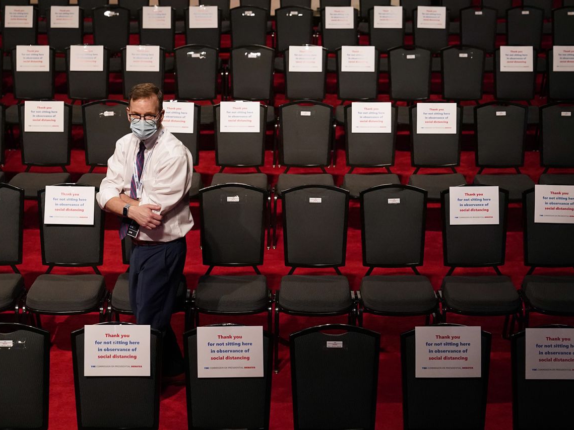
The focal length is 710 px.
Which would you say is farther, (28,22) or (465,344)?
(28,22)

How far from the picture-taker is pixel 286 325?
4657 millimetres

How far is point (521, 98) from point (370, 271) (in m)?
3.01

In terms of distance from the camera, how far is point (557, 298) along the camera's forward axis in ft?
13.9

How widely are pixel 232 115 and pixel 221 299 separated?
1.89 meters

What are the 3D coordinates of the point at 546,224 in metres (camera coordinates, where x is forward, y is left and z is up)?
(4.52, -1.65, -0.06)

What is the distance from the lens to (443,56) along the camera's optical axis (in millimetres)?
6537

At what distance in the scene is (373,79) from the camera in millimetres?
6489

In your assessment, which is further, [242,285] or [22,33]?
[22,33]

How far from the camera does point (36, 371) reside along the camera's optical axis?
3261 millimetres

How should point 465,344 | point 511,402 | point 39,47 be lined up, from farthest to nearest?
point 39,47, point 511,402, point 465,344

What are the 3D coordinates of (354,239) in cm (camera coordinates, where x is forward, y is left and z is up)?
(551, -53, -19)

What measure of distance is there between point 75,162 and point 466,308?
3.84 m

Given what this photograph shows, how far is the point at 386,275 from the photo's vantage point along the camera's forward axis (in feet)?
14.6

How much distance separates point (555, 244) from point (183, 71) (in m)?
3.64

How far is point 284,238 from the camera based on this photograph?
4.52 meters

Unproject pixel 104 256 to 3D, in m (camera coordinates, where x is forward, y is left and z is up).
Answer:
(5.23, 1.36, -0.31)

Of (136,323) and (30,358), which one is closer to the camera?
(30,358)

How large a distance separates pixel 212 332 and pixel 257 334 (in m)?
0.20

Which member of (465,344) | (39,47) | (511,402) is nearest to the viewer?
(465,344)

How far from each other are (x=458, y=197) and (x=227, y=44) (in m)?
5.32

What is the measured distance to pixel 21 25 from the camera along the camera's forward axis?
7.52m

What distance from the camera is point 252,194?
443cm
